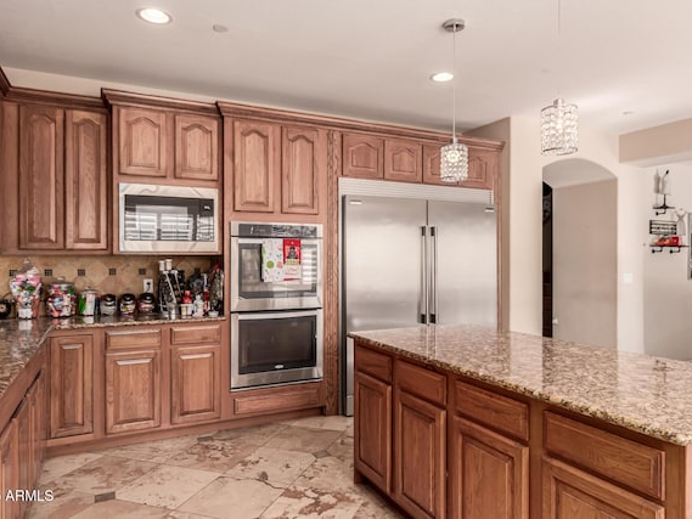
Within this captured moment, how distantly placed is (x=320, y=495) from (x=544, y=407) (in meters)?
1.59

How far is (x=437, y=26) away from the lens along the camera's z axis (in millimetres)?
2858

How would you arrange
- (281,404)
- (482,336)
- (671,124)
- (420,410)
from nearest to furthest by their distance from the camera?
(420,410) → (482,336) → (281,404) → (671,124)

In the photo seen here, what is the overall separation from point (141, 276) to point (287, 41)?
215cm

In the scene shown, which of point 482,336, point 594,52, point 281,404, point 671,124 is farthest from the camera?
point 671,124

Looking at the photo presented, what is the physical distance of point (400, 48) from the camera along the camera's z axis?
10.4 feet

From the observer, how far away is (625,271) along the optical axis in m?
5.47

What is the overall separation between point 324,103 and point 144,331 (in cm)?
243

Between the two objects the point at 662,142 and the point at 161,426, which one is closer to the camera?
the point at 161,426

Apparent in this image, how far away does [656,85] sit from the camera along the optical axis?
388 cm

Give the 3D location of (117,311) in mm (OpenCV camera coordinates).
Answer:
(-1745, 400, 3784)

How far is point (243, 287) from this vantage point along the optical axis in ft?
12.2

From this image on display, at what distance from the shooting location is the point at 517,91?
13.1 ft

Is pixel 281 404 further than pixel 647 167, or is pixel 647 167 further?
pixel 647 167

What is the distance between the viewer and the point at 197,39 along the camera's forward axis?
10.1 ft

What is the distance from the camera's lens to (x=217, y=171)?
12.2ft

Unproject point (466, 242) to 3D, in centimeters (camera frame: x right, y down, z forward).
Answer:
(109, -15, 442)

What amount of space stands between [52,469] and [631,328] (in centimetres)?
564

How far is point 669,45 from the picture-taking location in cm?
312

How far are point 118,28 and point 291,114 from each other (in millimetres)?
1322

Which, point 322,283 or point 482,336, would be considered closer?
point 482,336

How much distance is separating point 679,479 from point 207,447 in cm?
293

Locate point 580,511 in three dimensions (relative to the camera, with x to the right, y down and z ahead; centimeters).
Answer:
(71, 76, 146)
